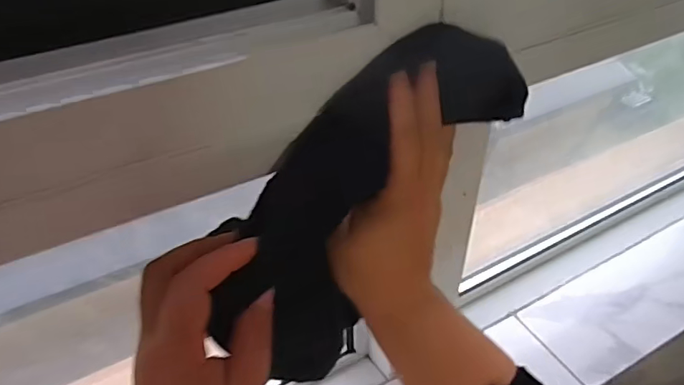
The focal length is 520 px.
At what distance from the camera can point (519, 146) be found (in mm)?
1032

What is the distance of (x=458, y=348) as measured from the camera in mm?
322

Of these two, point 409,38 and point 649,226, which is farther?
point 649,226

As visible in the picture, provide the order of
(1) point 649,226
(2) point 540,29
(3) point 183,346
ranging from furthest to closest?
(1) point 649,226
(2) point 540,29
(3) point 183,346

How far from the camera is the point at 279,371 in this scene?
13.57 inches

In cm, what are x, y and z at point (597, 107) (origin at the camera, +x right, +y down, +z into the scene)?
(47.8, -16.0, 97.6)

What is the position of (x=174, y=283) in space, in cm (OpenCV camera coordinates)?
(-8.6, 4.7, 27.0)

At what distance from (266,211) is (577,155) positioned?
862 mm

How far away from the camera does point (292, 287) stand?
1.127 ft

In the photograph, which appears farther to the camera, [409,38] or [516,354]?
[516,354]

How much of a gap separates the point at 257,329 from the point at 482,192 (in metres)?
0.832

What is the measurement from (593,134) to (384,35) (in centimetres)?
82.0

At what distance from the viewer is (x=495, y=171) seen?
105.0 centimetres

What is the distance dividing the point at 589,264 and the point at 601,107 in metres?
0.345

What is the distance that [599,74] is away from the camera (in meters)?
0.948

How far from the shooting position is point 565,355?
0.624 metres

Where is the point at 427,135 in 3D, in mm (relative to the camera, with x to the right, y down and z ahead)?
(53, -35, 324)

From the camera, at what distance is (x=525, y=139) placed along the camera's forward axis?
3.369 ft

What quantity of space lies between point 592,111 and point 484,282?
463mm

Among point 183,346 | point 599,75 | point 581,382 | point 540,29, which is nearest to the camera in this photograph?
point 183,346

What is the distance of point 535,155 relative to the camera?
3.401 feet

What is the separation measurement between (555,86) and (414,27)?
0.752 m

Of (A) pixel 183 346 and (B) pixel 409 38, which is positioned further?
(B) pixel 409 38
